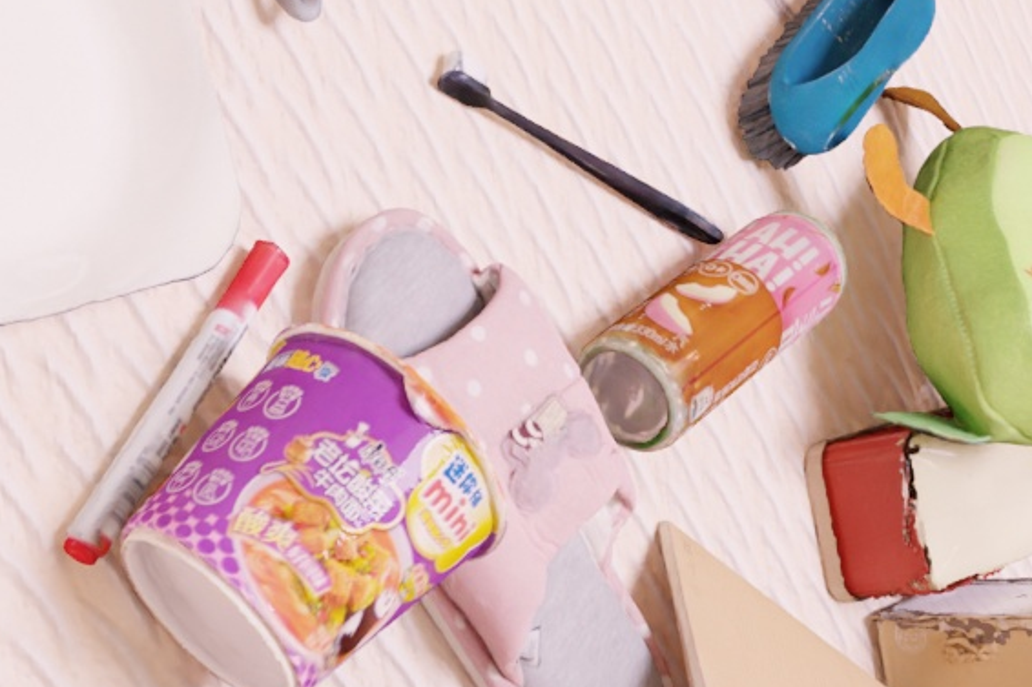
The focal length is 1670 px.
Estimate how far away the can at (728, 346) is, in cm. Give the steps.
Endpoints: (601, 412), (833, 236)
Real span: about 13.2 cm
Apparent span = sqrt((833 - 601)^2 + (412 - 236)^2) = 291 px
Depth = focal length * real span / apparent span = 1670 * 13.2 / 291 = 75.8 cm
